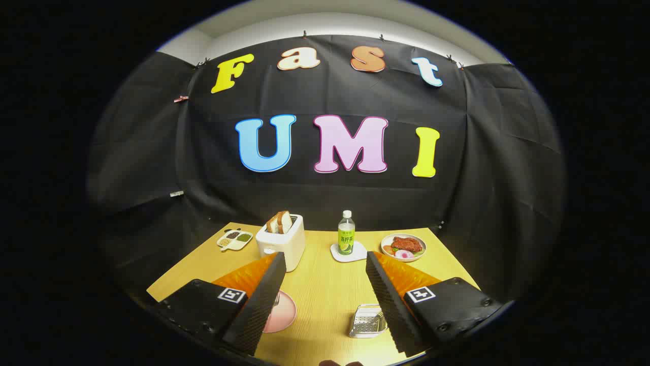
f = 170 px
Order the point at (416, 119) and the desk seen at (325, 290) by distance to the camera: which is closest? Reply in plain English. Between the point at (416, 119) and the desk seen at (325, 290), the one closer to the camera is the desk seen at (325, 290).
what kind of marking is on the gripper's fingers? black and white square tags
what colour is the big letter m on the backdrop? light purple or pink
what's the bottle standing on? the bottle is standing on a white mat or coaster on the table.
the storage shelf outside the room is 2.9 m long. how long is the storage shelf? 2.9 m
